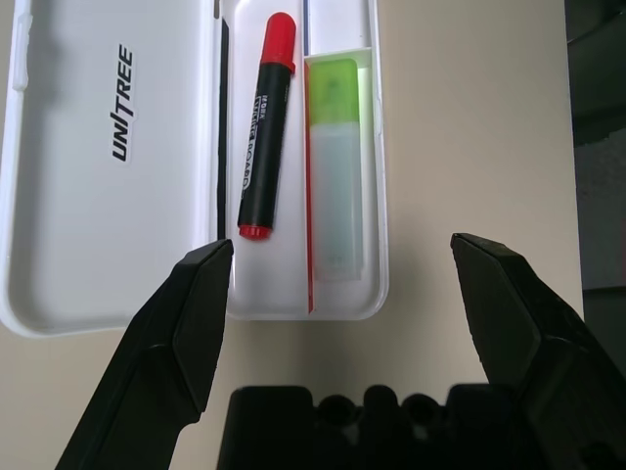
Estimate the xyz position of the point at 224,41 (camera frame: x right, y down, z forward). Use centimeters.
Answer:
(-5.0, -10.9, 21.5)

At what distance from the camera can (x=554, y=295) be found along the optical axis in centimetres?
8.2

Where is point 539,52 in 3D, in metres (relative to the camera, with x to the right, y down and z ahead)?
(0.114, -0.093, 0.193)

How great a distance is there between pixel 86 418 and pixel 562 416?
8.5 cm

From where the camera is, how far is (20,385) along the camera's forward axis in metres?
0.207

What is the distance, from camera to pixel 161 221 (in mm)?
176

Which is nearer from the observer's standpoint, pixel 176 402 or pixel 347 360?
pixel 176 402

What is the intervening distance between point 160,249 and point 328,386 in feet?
0.329

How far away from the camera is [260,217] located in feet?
0.610

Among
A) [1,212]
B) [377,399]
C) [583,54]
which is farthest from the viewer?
[583,54]

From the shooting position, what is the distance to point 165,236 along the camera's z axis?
0.579ft

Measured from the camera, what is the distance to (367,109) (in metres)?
0.199

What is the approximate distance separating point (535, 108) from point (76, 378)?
273 millimetres

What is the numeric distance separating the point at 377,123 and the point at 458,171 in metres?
0.047

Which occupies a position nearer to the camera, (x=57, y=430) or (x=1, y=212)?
(x=1, y=212)

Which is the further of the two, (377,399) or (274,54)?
(274,54)

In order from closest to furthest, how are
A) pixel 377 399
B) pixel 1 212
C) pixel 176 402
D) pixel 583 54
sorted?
pixel 377 399 → pixel 176 402 → pixel 1 212 → pixel 583 54

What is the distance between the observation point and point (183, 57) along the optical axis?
19.3 cm

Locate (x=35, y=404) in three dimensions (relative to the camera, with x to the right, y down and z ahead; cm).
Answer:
(-14.8, 9.0, 20.4)

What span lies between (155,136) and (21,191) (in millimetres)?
61

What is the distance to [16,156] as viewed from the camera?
131mm

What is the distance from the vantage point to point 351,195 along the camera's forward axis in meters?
0.192

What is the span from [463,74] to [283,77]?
0.092 metres
